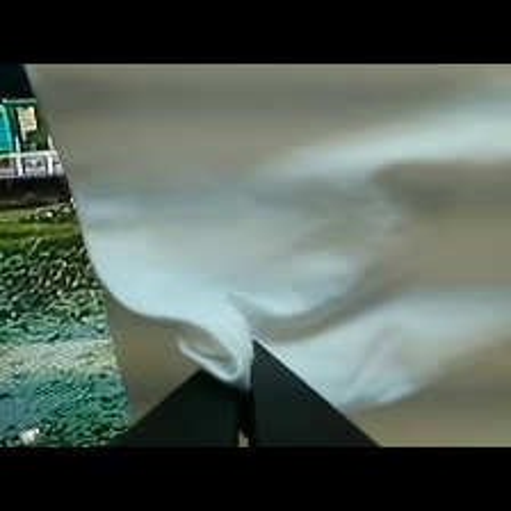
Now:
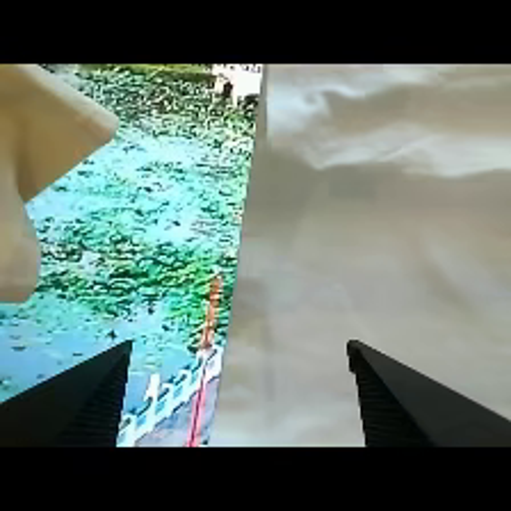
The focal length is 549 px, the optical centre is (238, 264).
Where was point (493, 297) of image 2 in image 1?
out of view
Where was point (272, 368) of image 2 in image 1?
out of view
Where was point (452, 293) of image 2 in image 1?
out of view
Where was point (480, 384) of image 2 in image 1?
out of view
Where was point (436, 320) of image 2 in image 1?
out of view
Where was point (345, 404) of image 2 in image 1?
out of view
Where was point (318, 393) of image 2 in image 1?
out of view
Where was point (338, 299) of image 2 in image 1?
out of view
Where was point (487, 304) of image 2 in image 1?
out of view
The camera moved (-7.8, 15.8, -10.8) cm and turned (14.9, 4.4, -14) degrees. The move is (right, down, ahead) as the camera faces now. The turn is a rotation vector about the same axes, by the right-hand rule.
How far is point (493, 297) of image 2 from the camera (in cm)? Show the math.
Match in image 1: out of view, so can't triangulate
Depth by eye: about 30.3 cm
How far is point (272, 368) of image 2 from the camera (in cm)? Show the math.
Match in image 1: out of view, so can't triangulate
Depth by eye: about 30.7 cm
